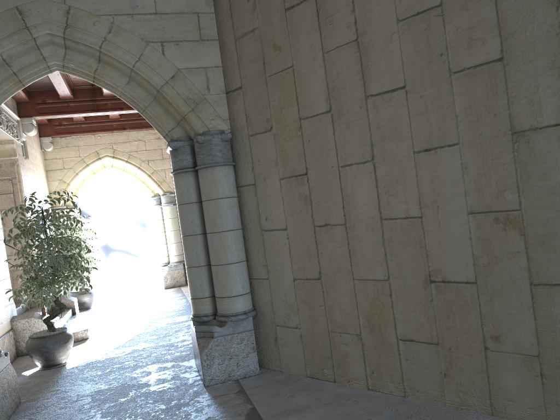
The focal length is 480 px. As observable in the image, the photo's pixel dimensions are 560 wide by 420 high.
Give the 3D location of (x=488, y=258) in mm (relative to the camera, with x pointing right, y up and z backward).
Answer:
(999, -124, -2320)

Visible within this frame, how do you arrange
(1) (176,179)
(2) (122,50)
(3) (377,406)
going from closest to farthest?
1. (3) (377,406)
2. (2) (122,50)
3. (1) (176,179)

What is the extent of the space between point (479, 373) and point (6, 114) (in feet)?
20.1

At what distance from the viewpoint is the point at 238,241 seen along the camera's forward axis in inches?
136

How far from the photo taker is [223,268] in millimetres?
3409

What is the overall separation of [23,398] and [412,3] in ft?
12.3

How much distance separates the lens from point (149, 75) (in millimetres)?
3277

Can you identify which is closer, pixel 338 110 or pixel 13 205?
pixel 338 110

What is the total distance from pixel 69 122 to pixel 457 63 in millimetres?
7630

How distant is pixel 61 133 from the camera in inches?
329

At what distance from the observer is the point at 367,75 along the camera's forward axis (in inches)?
105

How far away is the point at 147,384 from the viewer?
11.8 ft

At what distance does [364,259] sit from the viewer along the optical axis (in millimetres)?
2836

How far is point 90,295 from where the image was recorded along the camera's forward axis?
25.2 ft

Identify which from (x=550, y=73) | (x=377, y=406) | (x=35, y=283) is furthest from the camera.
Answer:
(x=35, y=283)

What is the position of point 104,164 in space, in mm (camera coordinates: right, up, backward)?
(-3200, 1232, -8818)

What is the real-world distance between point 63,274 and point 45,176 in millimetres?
4483

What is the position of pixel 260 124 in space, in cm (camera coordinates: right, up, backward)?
(-14, 74, -331)

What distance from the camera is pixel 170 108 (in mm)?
3393

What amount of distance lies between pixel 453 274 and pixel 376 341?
661 millimetres

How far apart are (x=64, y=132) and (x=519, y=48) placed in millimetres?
7918

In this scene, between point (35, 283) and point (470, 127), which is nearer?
point (470, 127)

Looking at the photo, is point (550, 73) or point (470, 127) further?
point (470, 127)
